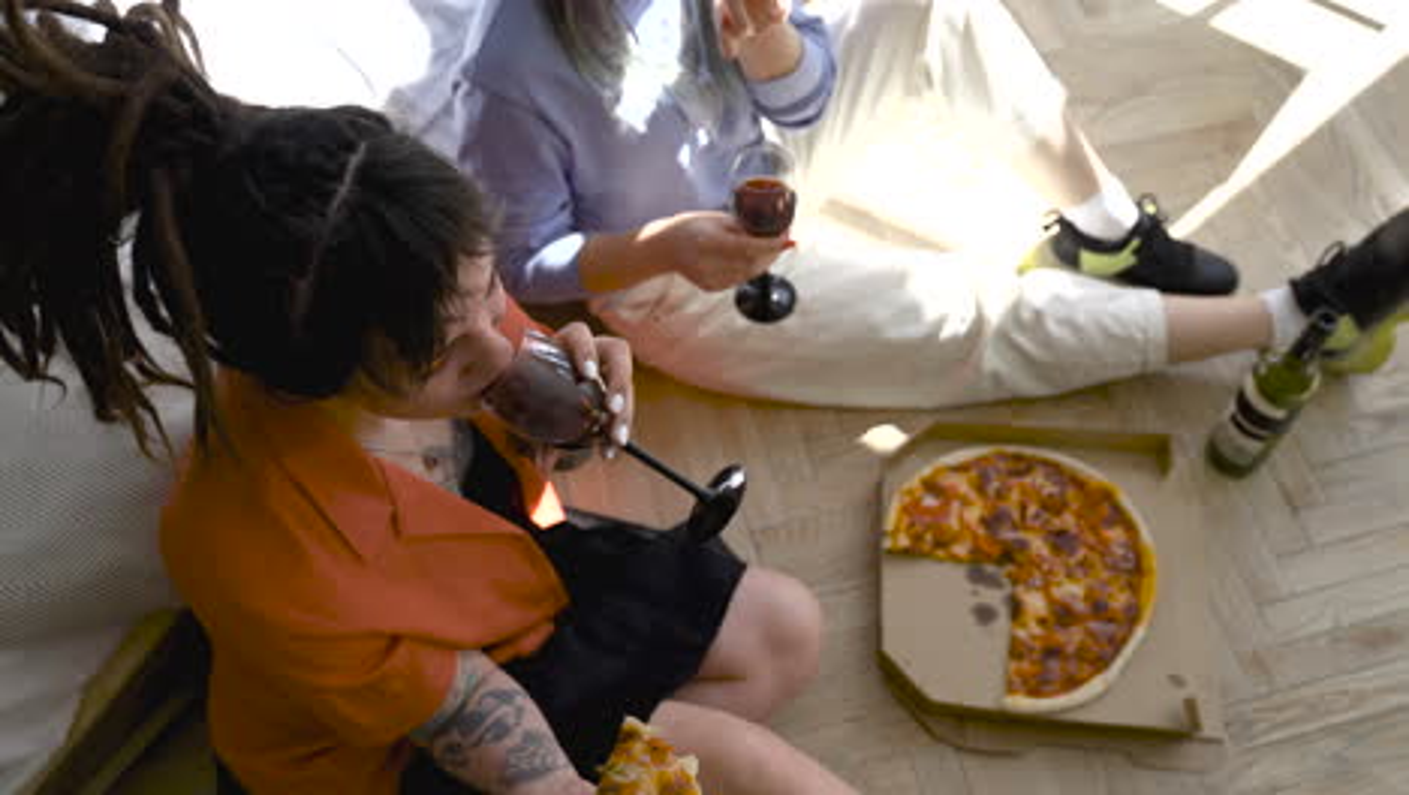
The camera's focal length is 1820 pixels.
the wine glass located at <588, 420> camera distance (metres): 1.55
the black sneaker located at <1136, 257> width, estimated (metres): 0.09
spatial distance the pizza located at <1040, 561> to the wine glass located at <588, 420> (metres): 0.59
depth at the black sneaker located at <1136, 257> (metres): 2.00
